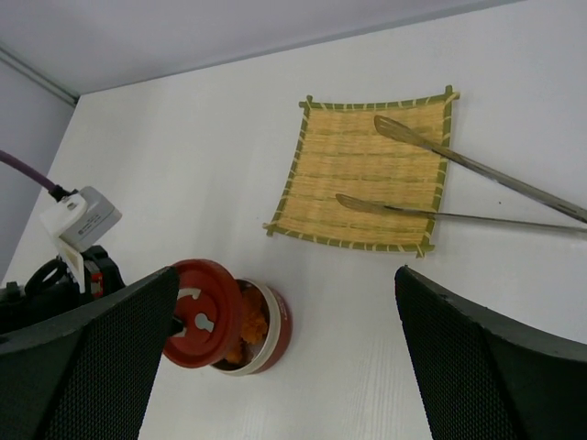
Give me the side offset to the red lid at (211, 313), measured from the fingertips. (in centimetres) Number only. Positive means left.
8.1
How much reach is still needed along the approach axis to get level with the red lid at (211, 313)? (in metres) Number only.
0.086
